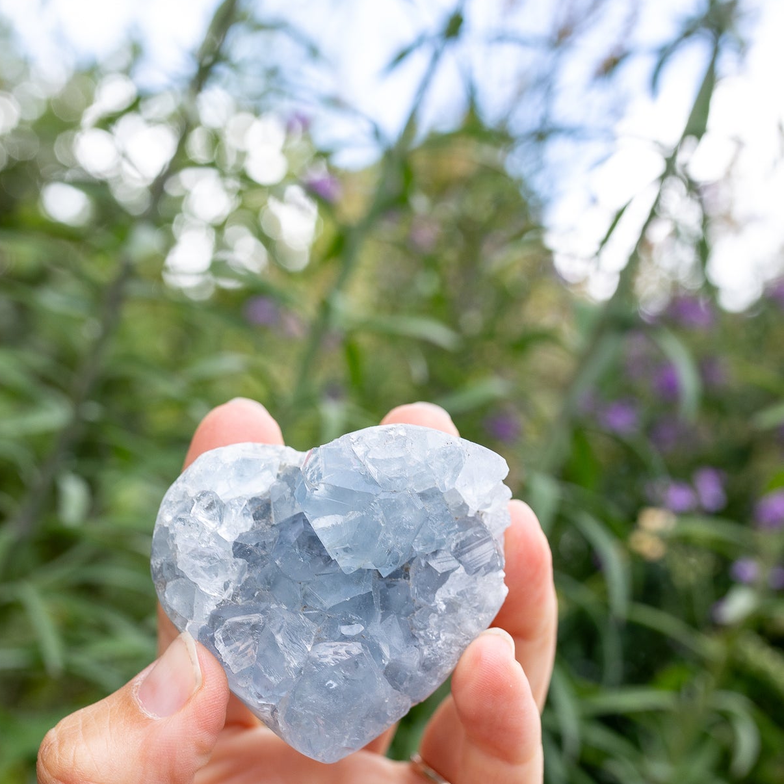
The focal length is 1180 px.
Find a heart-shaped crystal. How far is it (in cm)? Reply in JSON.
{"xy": [335, 574], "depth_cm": 21.9}
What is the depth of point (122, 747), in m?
0.190
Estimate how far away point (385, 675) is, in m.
0.223
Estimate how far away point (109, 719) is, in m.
0.193
